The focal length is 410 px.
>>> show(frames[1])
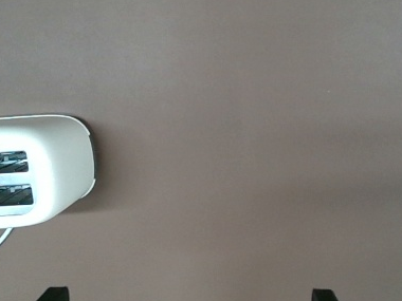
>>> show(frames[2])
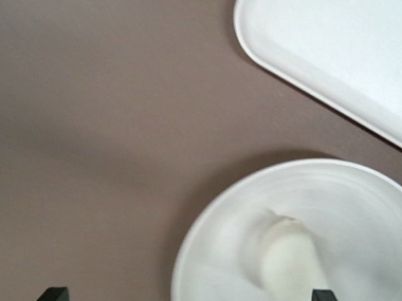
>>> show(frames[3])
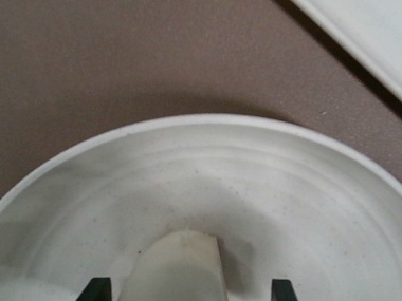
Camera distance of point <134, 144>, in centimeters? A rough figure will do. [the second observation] Around 30 centimetres
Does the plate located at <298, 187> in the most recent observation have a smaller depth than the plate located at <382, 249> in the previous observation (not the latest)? Yep
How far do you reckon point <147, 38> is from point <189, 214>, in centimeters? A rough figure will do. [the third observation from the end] Around 28 centimetres
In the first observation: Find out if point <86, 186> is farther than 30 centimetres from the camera Yep
